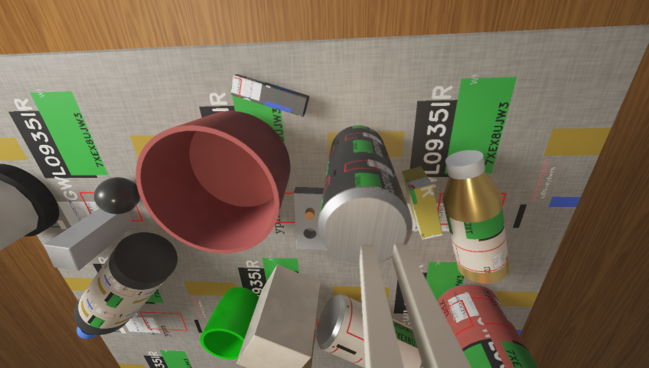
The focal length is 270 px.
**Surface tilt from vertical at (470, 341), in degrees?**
0

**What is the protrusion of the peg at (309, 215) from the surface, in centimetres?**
0.8

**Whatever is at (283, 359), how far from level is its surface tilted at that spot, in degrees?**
0

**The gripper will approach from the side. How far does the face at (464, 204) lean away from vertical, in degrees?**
51

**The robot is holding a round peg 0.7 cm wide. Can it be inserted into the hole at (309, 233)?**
Yes.

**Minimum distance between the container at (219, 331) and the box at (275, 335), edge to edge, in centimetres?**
0.8

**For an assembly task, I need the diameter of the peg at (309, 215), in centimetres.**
1.0

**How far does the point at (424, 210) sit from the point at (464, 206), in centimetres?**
3.4

